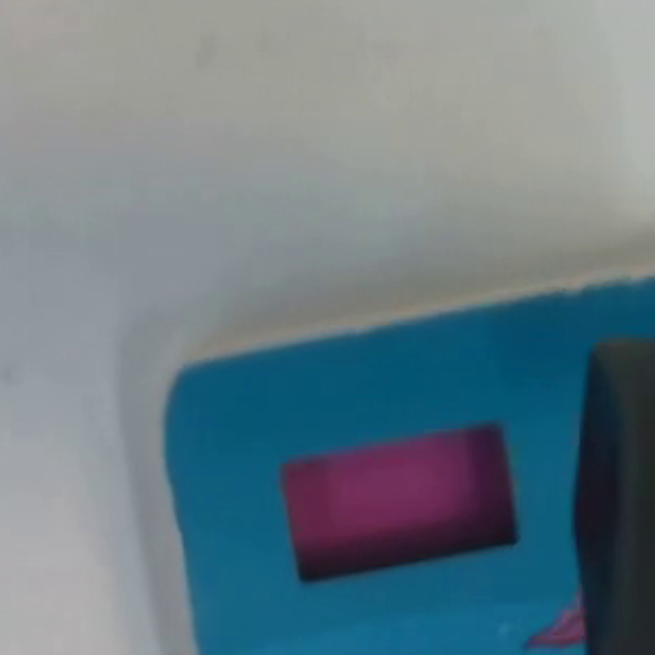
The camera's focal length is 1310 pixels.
Question: Could you estimate how far the flat magenta rectangle is from the camera in cm?
Answer: around 13.1 centimeters

Question: Could a parallel gripper set to 2.7 centimeters close around the flat magenta rectangle?
Answer: yes

Question: Give me the longest visible dimension of the flat magenta rectangle. Use cm.
Answer: around 2.3 centimeters

